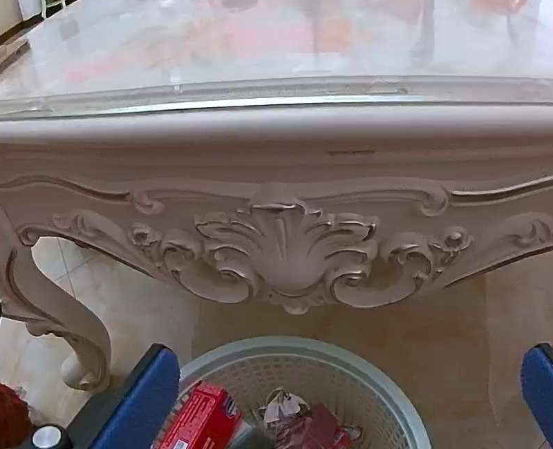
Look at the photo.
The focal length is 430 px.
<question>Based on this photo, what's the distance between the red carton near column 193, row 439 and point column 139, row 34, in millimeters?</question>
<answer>323 mm.</answer>
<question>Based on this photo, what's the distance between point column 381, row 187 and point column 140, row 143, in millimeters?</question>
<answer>138 mm.</answer>
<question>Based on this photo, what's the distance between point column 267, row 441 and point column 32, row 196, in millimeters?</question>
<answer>310 mm.</answer>
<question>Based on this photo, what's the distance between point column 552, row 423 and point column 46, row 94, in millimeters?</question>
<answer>302 mm.</answer>
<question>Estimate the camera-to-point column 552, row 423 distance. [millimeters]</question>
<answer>81 mm.</answer>
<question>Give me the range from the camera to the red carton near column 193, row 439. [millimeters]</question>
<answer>313 mm.</answer>
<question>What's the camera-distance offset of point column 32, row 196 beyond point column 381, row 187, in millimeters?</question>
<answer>88 mm.</answer>
